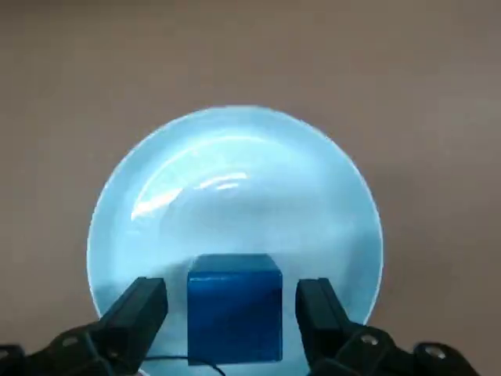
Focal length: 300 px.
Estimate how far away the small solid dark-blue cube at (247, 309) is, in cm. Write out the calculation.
True size ≈ 4.8 cm
Edges: (187, 309), (281, 309)
Apparent size = 281 − 187 = 94 px
Distance from the camera = focal length × true size / apparent size = 300 × 4.8 / 94 = 15.3 cm
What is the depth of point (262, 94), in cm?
21.2
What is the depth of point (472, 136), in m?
0.225
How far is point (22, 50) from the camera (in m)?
0.198
